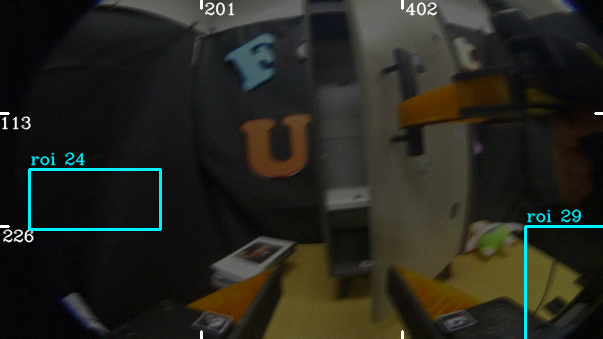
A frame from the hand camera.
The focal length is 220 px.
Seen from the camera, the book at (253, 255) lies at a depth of 638 mm.
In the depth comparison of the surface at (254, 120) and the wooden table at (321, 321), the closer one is the wooden table at (321, 321).
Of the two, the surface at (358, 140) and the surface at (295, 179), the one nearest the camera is the surface at (358, 140).
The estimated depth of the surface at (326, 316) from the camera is 441 mm.
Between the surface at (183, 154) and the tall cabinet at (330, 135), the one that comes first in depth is the tall cabinet at (330, 135).
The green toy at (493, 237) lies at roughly 461 mm from the camera.
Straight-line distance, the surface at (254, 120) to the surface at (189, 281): 866 mm.
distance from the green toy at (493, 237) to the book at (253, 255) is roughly 821 mm
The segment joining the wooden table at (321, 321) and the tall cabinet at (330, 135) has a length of 619 mm.
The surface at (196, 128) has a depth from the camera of 909 mm.
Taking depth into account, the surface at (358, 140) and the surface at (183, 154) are 724 mm apart.
